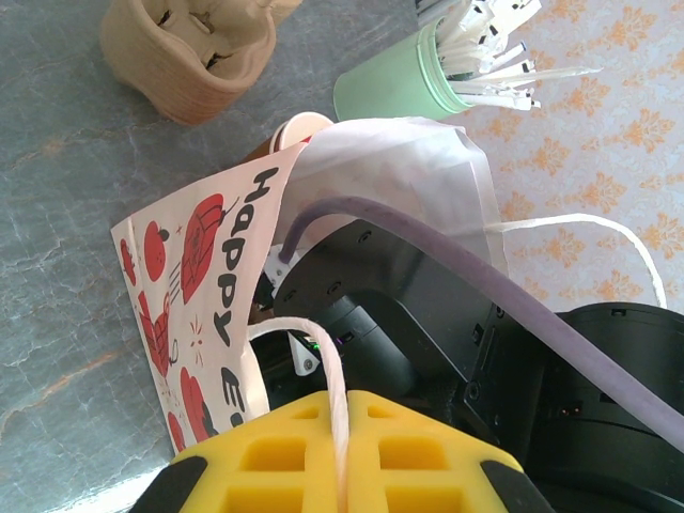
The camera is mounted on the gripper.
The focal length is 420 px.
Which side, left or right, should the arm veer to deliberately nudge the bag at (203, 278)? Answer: Left.
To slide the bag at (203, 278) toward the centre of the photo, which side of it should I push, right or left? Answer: Left.
